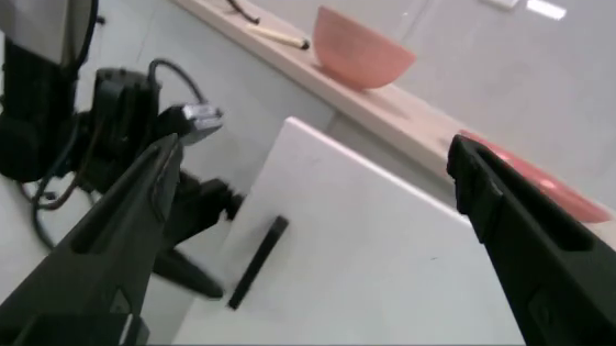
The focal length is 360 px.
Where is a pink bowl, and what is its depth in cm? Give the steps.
Location: (364, 60)
Opposite edges: (314, 34), (397, 77)
Apparent size = sqrt((397 - 314)^2 + (77 - 34)^2) = 93 px
Actual size ≈ 11.8 cm
Distance from the camera = focal length * actual size / apparent size = 360 * 11.8 / 93 = 45.7 cm
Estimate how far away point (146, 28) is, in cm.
60.7
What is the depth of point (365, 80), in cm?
44.7
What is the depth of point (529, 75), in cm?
78.0
